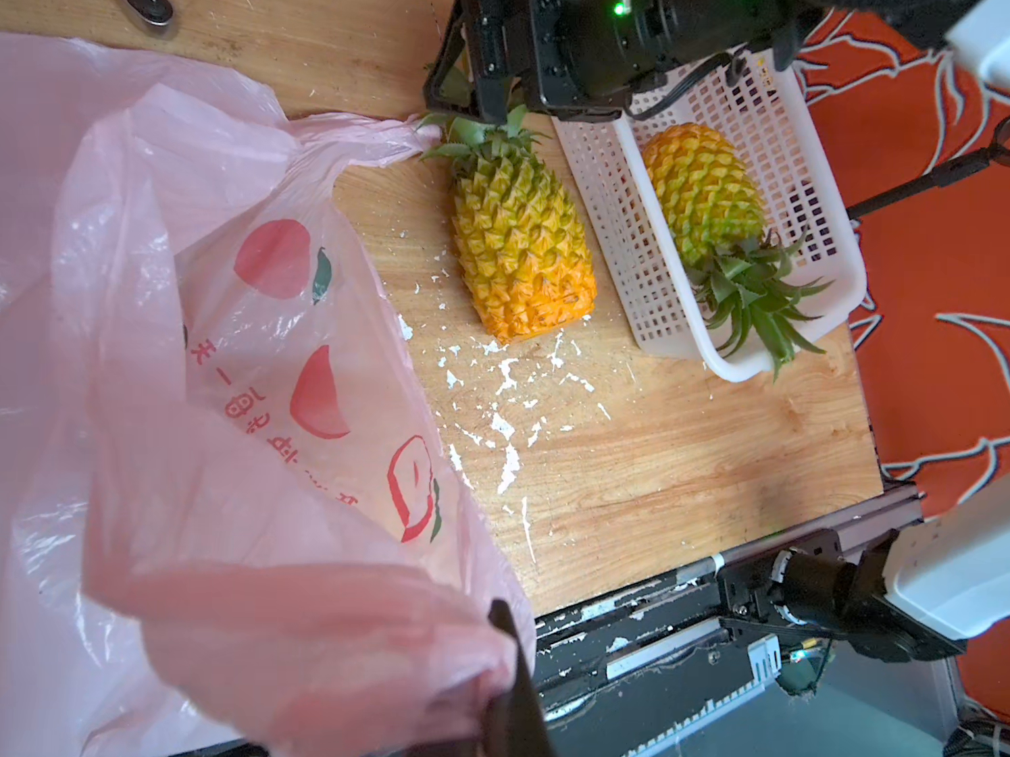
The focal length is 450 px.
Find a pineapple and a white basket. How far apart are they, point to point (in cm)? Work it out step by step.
Pineapple: at (735, 256), depth ~ 37.1 cm
White basket: at (757, 113), depth ~ 50.4 cm
Difference across the image ~ 20.5 cm
Depth difference = 50.4 - 37.1 = 13.3 cm
Distance = sqrt(difference across the image**2 + depth difference**2) = sqrt(20.5**2 + 13.3**2) = 24.4 cm
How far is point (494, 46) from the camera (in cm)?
24.2
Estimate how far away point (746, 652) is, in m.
0.455
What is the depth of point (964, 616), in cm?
32.8
